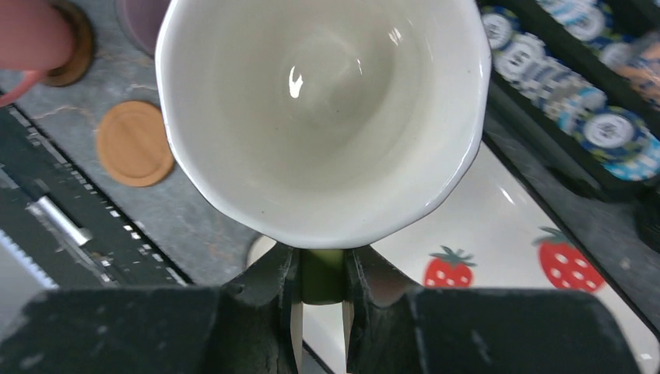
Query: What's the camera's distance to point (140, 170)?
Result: 34.9 centimetres.
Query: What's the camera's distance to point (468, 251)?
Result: 32.6 centimetres.
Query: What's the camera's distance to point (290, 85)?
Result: 12.1 centimetres.
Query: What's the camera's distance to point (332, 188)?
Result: 10.6 centimetres.
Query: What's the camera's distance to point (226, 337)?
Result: 3.7 centimetres.
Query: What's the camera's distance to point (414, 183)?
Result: 9.6 centimetres.
